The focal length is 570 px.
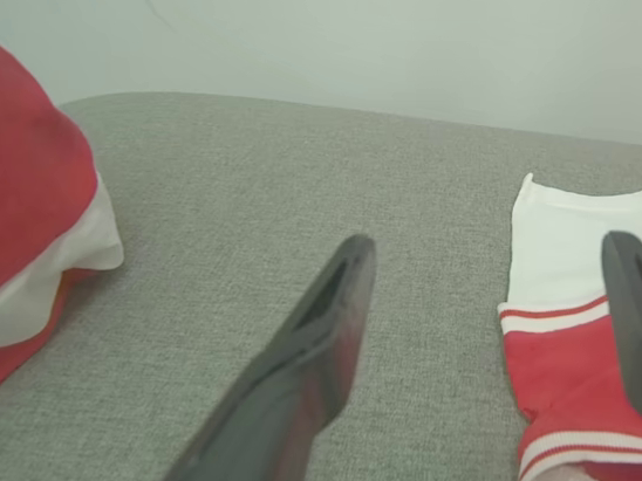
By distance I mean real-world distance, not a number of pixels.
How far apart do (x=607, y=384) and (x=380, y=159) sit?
0.223 metres

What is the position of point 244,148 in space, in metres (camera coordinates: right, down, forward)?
(-0.047, -0.060, 0.393)

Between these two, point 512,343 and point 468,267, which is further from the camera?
point 468,267

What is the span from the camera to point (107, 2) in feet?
2.126

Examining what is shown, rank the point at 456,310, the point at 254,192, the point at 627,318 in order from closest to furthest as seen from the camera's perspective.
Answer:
the point at 627,318 < the point at 456,310 < the point at 254,192

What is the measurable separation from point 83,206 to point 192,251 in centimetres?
5.9

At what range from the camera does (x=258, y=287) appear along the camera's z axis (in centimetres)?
27.2

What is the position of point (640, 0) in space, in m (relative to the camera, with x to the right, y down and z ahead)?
(0.306, -0.239, 0.497)

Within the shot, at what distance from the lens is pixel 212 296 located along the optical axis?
270mm

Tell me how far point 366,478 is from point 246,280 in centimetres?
11.4

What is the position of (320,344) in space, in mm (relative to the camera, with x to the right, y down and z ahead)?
(0, 15, 86)

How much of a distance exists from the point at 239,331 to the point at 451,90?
43.2 cm

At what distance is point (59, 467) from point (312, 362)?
16.4 cm

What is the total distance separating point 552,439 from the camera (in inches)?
6.71

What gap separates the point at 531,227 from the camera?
0.954 ft

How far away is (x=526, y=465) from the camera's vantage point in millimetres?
170

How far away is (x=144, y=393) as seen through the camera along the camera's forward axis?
9.12 inches

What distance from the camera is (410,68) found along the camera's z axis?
596 millimetres

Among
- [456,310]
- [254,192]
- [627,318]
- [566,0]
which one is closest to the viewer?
[627,318]

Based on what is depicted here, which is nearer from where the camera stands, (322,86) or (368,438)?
(368,438)

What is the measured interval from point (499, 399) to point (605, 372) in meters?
0.041

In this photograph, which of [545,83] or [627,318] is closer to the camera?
[627,318]

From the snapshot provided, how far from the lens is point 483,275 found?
265mm
